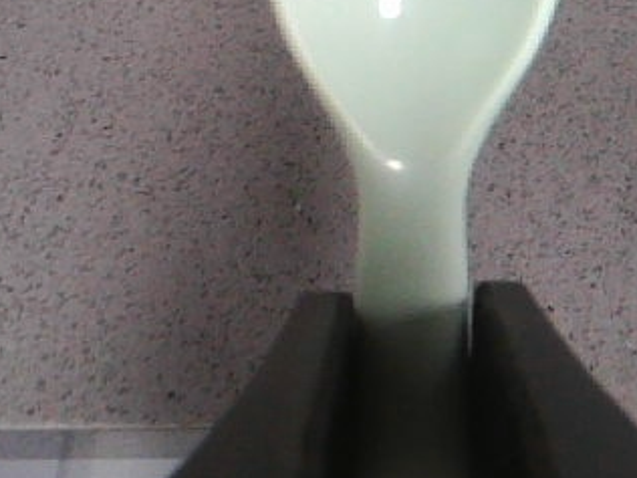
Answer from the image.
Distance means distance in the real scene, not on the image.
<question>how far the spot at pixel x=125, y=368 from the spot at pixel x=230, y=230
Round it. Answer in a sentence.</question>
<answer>Between the spot at pixel x=125, y=368 and the spot at pixel x=230, y=230, the distance is 7 centimetres.</answer>
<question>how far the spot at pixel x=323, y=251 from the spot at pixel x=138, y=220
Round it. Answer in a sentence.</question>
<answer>Between the spot at pixel x=323, y=251 and the spot at pixel x=138, y=220, the distance is 8 centimetres.</answer>
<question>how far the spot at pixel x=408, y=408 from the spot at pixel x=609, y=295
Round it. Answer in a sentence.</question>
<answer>Between the spot at pixel x=408, y=408 and the spot at pixel x=609, y=295, the distance is 34 centimetres.</answer>
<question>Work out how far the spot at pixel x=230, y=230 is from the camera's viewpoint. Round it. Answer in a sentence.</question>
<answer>Seen from the camera, the spot at pixel x=230, y=230 lies at a depth of 43 centimetres.</answer>
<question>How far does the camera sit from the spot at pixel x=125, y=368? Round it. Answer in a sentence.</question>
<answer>The spot at pixel x=125, y=368 lies at roughly 41 centimetres from the camera.</answer>
